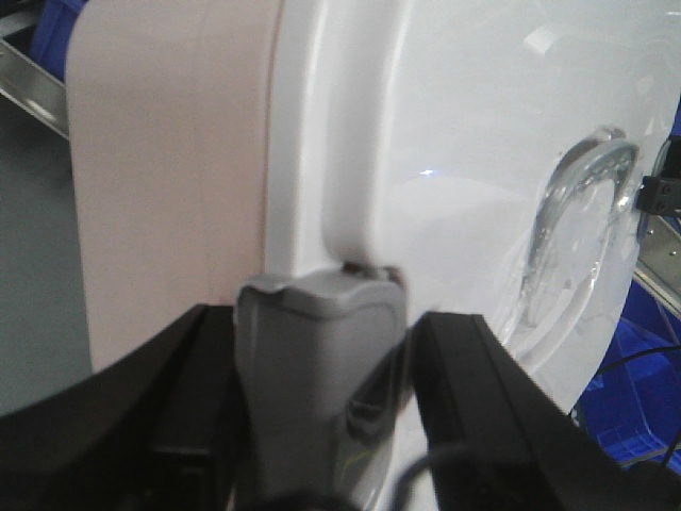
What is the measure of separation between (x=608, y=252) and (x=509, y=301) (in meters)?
0.125

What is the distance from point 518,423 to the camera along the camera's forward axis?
3.02 inches

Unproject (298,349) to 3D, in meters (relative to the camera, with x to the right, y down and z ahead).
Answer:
(-0.005, 0.020, 0.091)

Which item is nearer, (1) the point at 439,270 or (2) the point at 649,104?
(1) the point at 439,270

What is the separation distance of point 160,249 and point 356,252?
0.051 m

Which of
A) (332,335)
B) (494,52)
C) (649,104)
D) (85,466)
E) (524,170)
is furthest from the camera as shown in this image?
(649,104)

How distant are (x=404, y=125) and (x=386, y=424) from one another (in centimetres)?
6.3

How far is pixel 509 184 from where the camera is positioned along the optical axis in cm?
15.9

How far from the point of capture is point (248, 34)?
95 mm

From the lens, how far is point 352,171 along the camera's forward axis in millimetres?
98

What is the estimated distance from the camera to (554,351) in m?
0.276

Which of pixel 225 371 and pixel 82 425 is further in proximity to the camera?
pixel 225 371

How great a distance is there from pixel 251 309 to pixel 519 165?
10.4cm

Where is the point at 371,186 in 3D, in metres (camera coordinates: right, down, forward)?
(0.009, -0.009, 0.100)

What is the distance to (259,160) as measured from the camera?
0.324 ft

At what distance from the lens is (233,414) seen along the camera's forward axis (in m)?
0.091

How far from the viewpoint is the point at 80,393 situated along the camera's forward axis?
3.03 inches

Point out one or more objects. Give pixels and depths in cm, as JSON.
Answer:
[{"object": "grey latch", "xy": [319, 383], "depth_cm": 9.3}, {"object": "white bin", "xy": [170, 161], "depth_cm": 11.5}]
